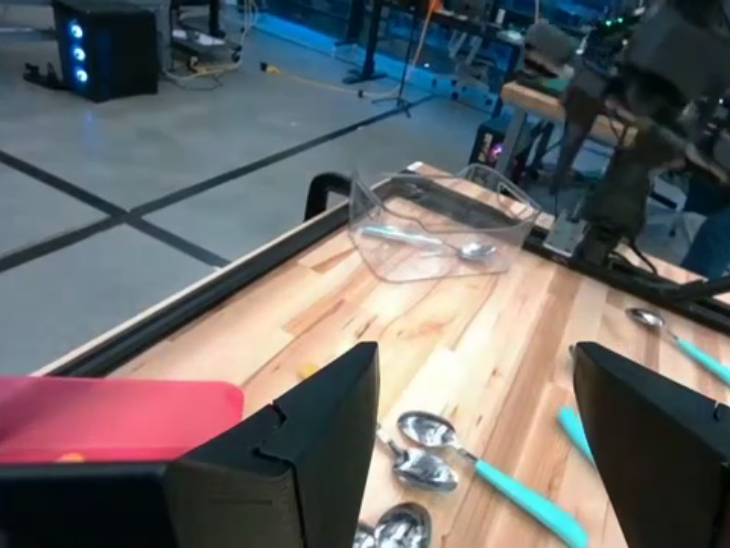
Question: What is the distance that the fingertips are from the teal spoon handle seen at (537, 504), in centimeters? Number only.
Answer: 36.9

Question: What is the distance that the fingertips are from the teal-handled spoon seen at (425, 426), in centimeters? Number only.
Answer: 38.2

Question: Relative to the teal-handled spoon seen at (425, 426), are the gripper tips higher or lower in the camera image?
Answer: higher

